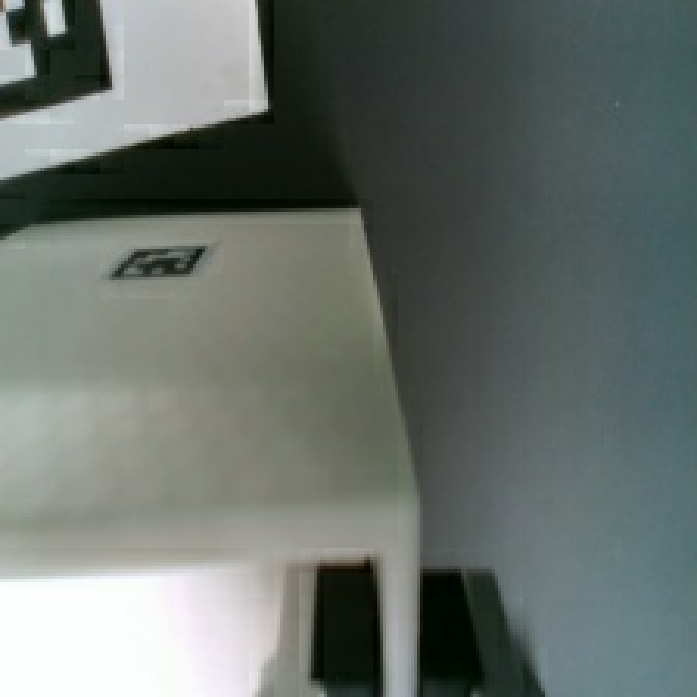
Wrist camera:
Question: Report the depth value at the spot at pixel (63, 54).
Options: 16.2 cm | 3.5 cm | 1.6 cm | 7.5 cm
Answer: 16.2 cm

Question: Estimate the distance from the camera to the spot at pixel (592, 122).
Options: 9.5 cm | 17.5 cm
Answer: 17.5 cm

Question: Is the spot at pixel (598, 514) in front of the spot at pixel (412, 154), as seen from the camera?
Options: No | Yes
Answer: No

